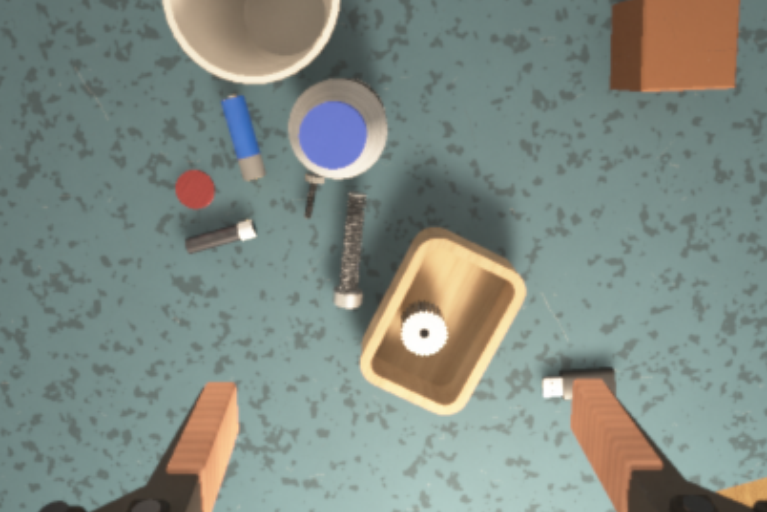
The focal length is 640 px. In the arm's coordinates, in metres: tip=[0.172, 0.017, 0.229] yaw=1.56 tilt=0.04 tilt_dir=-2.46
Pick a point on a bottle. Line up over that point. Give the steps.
Bottle: pixel (338, 127)
Going straight down, the gripper lands at: (389, 197)
Offset right in the image ≈ -0.024 m
Offset up in the image ≈ 0.053 m
Image right, in the arm's axes = (cos(yaw), sin(yaw)) = (cos(1.56), sin(1.56)) = (0.011, 1.000)
Image up, in the arm's axes = (-sin(yaw), cos(yaw)) = (-1.000, 0.011)
Move = offset right × image right + offset up × image up = -0.024 × (0.011, 1.000) + 0.053 × (-1.000, 0.011) = (-0.053, -0.023) m
Goal = tip + move = (0.172, 0.017) + (-0.053, -0.023) = (0.119, -0.006) m
Distance to move = √((-0.053)² + (-0.023)²) = 0.058 m
Lined up already (within 0.02 m)? 0.058 ≥ 0.02, so no
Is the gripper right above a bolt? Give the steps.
Bolt: pixel (352, 253)
Going straight down, the gripper lands at: (389, 197)
Offset right in the image ≈ -0.023 m
Offset up in the image ≈ -0.032 m
Image right, in the arm's axes = (cos(yaw), sin(yaw)) = (cos(1.56), sin(1.56)) = (0.011, 1.000)
Image up, in the arm's axes = (-sin(yaw), cos(yaw)) = (-1.000, 0.011)
Move = offset right × image right + offset up × image up = -0.023 × (0.011, 1.000) + (-0.032) × (-1.000, 0.011) = (0.032, -0.023) m
Goal = tip + move = (0.172, 0.017) + (0.032, -0.023) = (0.204, -0.006) m
Distance to move = √(0.032² + (-0.023)²) = 0.039 m
Lined up (within 0.02 m)? 0.039 ≥ 0.02, so no
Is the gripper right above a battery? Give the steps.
Battery: pixel (243, 136)
Going straight down, the gripper lands at: (389, 197)
Offset right in the image ≈ -0.087 m
Offset up in the image ≈ 0.039 m
Image right, in the arm's axes = (cos(yaw), sin(yaw)) = (cos(1.56), sin(1.56)) = (0.011, 1.000)
Image up, in the arm's axes = (-sin(yaw), cos(yaw)) = (-1.000, 0.011)
Move = offset right × image right + offset up × image up = -0.087 × (0.011, 1.000) + 0.039 × (-1.000, 0.011) = (-0.040, -0.087) m
Goal = tip + move = (0.172, 0.017) + (-0.040, -0.087) = (0.132, -0.070) m
Distance to move = √((-0.040)² + (-0.087)²) = 0.096 m
Lined up (within 0.02 m)? 0.096 ≥ 0.02, so no
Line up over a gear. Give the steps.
Gear: pixel (422, 327)
Going straight down, the gripper lands at: (389, 197)
Offset right in the image ≈ 0.021 m
Offset up in the image ≈ -0.076 m
Image right, in the arm's axes = (cos(yaw), sin(yaw)) = (cos(1.56), sin(1.56)) = (0.011, 1.000)
Image up, in the arm's axes = (-sin(yaw), cos(yaw)) = (-1.000, 0.011)
Move = offset right × image right + offset up × image up = 0.021 × (0.011, 1.000) + (-0.076) × (-1.000, 0.011) = (0.076, 0.020) m
Goal = tip + move = (0.172, 0.017) + (0.076, 0.020) = (0.248, 0.037) m
Distance to move = √(0.076² + 0.020²) = 0.079 m
Lined up already (within 0.02 m)? 0.079 ≥ 0.02, so no
